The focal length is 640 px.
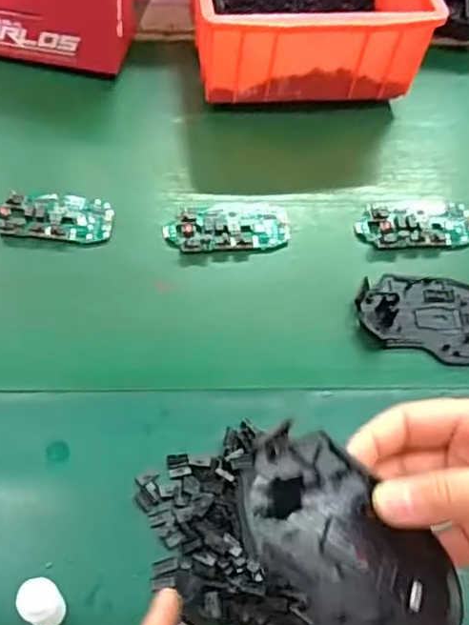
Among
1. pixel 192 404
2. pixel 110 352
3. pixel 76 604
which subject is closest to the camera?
pixel 76 604

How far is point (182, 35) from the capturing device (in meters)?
0.661

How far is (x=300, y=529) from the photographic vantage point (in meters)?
0.245

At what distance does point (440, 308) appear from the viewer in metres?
0.507

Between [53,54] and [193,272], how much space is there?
0.263 meters

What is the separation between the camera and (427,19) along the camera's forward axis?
56.3 centimetres

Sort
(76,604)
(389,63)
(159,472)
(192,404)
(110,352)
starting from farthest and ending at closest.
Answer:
(389,63) > (110,352) > (192,404) > (159,472) > (76,604)

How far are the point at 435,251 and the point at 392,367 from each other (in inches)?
4.98

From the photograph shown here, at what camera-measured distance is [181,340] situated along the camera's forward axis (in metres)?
0.499

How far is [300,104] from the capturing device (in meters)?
0.627

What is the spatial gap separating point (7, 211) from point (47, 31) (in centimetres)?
19.2

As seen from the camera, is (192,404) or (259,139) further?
(259,139)

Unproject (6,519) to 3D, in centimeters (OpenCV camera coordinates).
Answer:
(-14.1, 12.8, 37.1)

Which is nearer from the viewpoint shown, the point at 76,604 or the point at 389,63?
the point at 76,604

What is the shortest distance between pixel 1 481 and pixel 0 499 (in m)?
0.012

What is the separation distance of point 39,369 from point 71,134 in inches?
8.70

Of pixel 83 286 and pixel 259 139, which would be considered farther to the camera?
pixel 259 139

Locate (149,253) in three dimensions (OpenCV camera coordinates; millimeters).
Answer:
(-70, -46, 512)

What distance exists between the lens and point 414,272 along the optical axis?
20.92 inches

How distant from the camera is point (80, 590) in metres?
0.357

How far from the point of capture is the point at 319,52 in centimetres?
57.7

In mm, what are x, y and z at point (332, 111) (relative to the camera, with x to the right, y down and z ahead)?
(89, -187, 632)

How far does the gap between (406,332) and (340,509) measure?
0.254m
